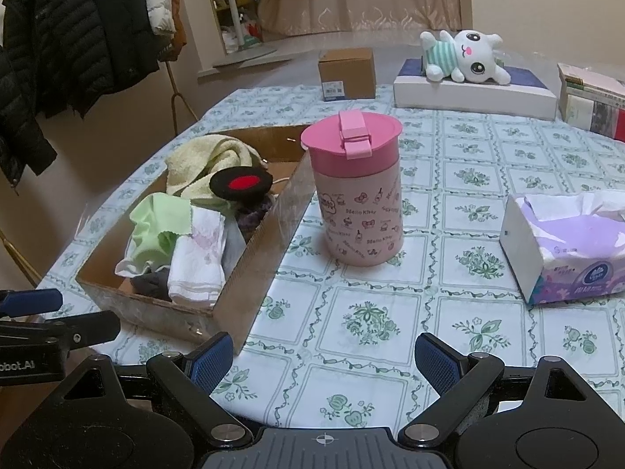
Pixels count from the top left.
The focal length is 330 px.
Which side of the image centre is crowded by the lilac tissue pack, left or right? -> right
Suppose the image is cut in two down the middle and only the right piece is saved. Is the lilac tissue pack in the saved piece? -> yes
If a level laser beam moves downward across the image from its top, which of the pink tumbler or the lilac tissue pack does it cross first? -> the pink tumbler
